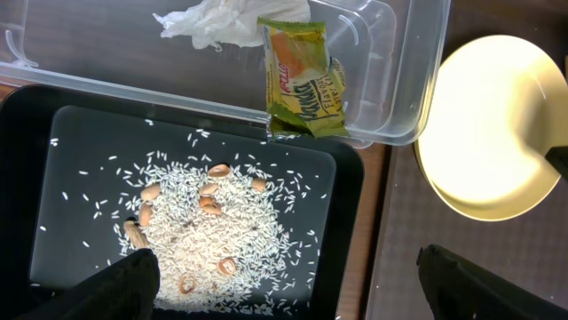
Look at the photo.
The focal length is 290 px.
For the shallow black rectangular plastic tray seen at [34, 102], what's the left/right correction for the gripper (inches)? Leave out the unit. Use signs: + is right. -7.3
What is the forward (approach-axis) distance from the jaw tips to the shallow black rectangular plastic tray (inches)? Leave out the unit. 5.3
Work out whether, in its camera frame, the gripper shifts up or down to point straight at the shallow black rectangular plastic tray. up
